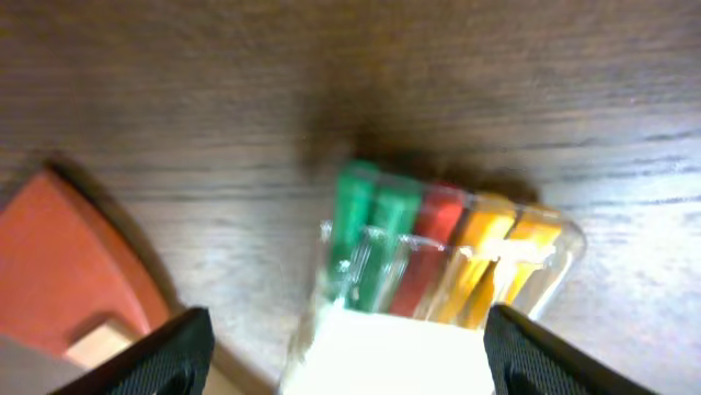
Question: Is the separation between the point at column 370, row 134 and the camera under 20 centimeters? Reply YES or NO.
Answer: YES

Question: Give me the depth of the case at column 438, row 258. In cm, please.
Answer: 9.7 centimeters

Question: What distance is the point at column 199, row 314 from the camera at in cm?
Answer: 8.8 centimeters

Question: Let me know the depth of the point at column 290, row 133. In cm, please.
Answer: 10.6 centimeters

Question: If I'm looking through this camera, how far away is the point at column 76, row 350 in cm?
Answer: 14.8 centimeters

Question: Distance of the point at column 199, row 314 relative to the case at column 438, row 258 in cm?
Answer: 6.3 centimeters

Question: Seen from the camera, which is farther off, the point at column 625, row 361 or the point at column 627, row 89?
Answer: the point at column 625, row 361

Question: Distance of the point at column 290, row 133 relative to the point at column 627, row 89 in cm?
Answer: 9.1 centimeters

